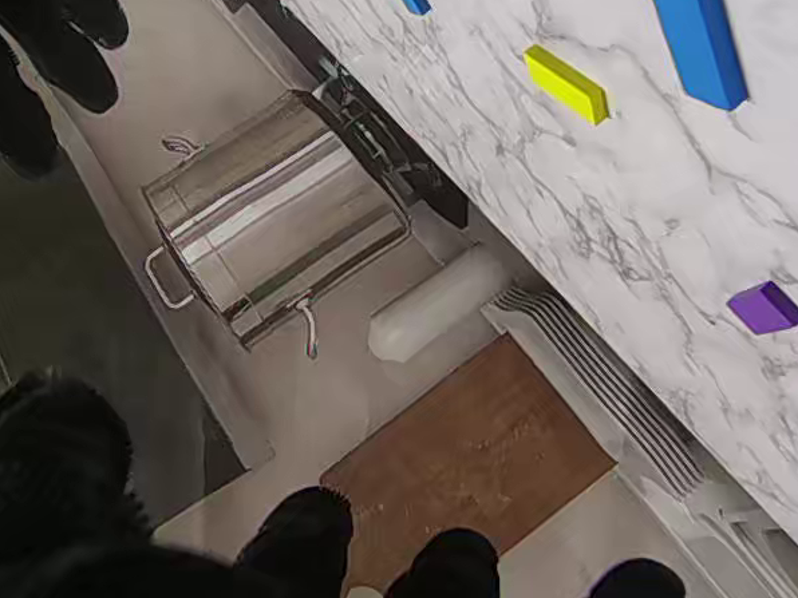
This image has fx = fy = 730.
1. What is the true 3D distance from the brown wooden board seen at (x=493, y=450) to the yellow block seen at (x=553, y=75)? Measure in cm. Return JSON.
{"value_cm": 47.7}
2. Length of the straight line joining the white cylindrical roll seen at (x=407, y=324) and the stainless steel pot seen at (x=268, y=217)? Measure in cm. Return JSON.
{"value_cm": 22.0}
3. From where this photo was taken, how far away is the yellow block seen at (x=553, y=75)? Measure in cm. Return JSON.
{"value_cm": 31.8}
